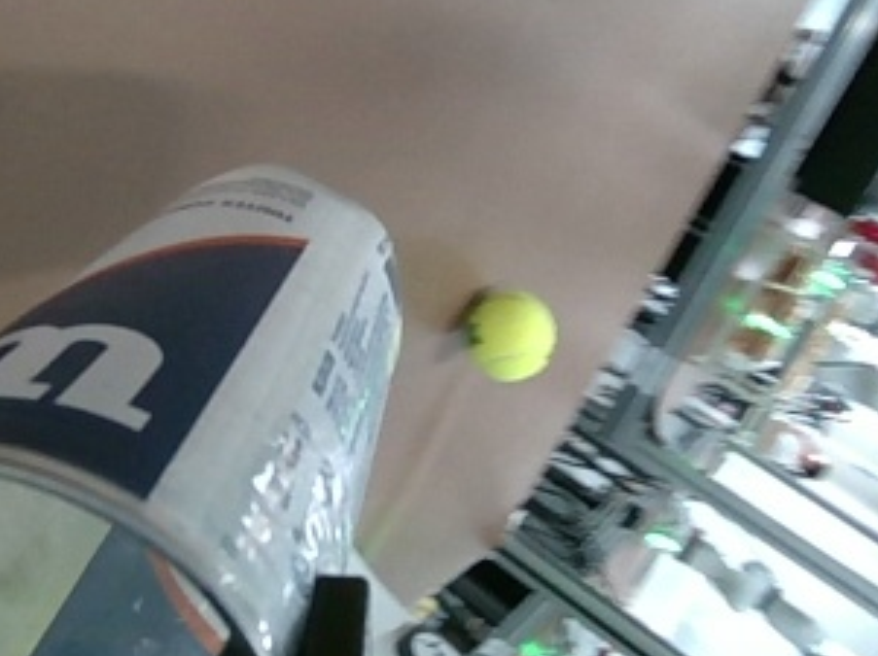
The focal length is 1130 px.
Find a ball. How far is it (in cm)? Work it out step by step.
Position in the image: (511, 330)
Edges: (465, 335), (555, 335)
Apparent size = 555 - 465 = 90 px
True size ≈ 6.8 cm
Depth = focal length · true size / apparent size = 1130 · 6.8 / 90 = 85.4 cm
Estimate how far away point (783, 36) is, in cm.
128.0
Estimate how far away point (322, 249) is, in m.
0.210
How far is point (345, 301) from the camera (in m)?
0.201
